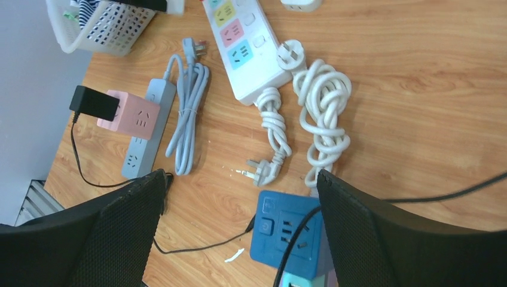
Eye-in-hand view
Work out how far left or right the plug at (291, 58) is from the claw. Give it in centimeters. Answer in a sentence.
Measured sideways from the fingers, the position of the plug at (291, 58) is 5.1 cm to the right.
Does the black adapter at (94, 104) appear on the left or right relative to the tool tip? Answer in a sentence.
With respect to the fingers, the black adapter at (94, 104) is located on the left.
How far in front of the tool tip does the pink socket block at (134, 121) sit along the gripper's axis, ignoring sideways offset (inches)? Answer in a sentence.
The approach depth from the fingertips to the pink socket block at (134, 121) is about 7.4 in.
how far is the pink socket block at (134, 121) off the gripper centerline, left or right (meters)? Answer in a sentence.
The lateral move that lines the hand up with the pink socket block at (134, 121) is 0.167 m to the left.
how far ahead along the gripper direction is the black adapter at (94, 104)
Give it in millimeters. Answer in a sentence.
The forward distance from the fingertips along the gripper's pointing direction to the black adapter at (94, 104) is 177 mm.
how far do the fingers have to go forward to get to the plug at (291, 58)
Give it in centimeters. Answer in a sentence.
The gripper's remaining advance to be level with the plug at (291, 58) is 18.1 cm.
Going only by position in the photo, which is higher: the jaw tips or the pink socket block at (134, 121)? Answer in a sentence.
The pink socket block at (134, 121) is higher in the photo.
